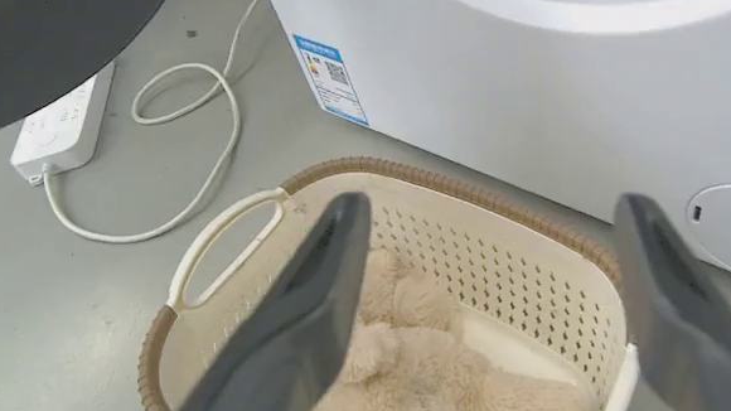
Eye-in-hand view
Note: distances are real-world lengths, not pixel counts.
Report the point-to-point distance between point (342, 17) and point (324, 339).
Approx. 52.3 cm
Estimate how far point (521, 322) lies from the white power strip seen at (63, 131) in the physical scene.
Approx. 66.5 cm
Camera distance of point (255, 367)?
Approx. 8.0 cm
